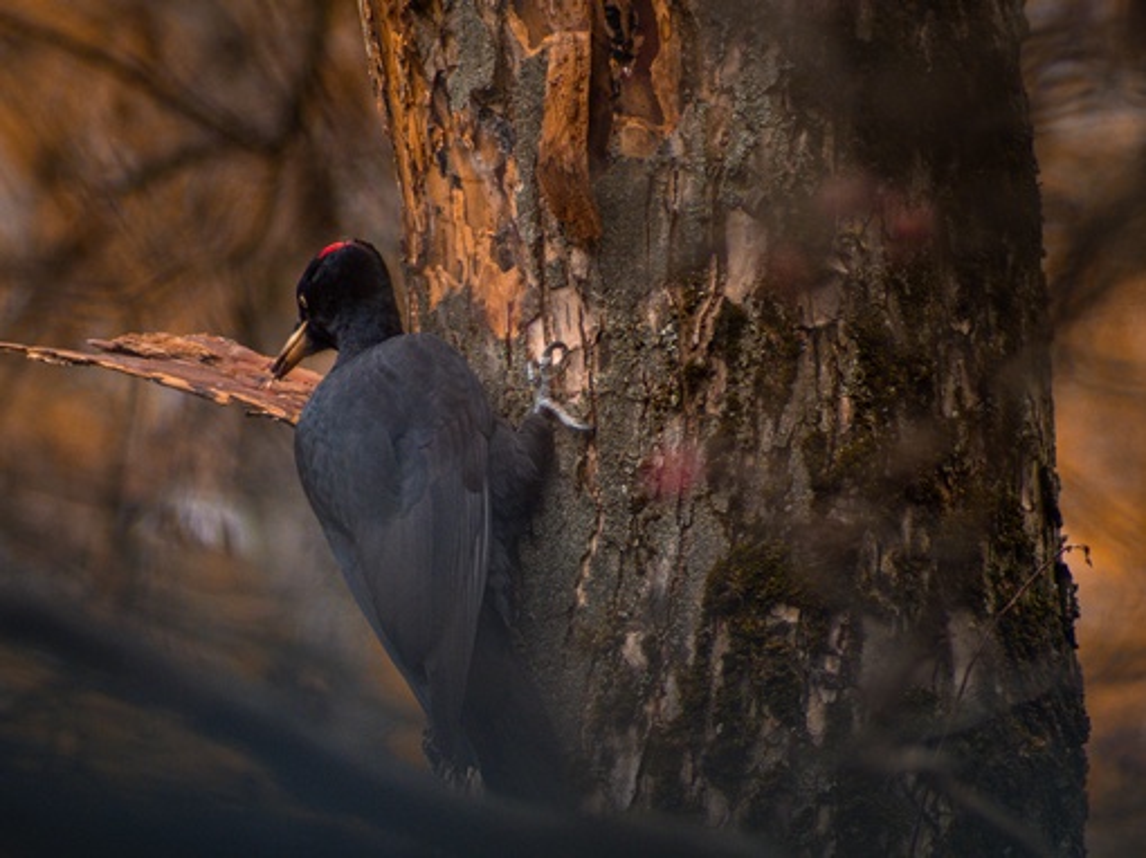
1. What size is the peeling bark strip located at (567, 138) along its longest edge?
close to 0.14 metres
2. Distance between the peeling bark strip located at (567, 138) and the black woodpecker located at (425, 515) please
0.32 metres
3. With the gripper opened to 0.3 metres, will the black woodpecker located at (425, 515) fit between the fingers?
yes
